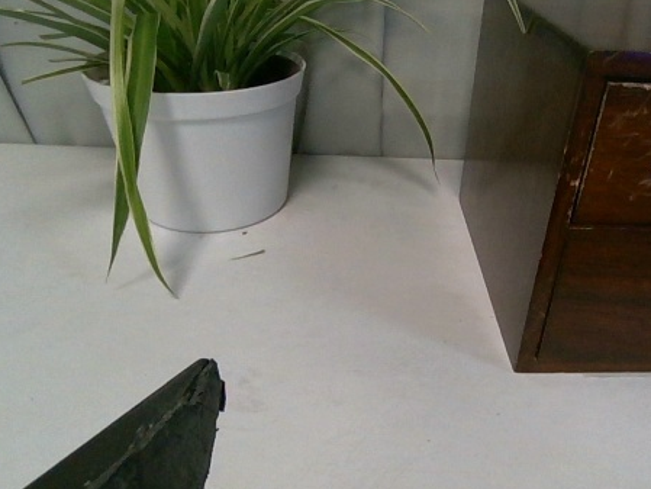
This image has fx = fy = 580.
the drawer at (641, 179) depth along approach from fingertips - 8 in
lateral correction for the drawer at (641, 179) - right
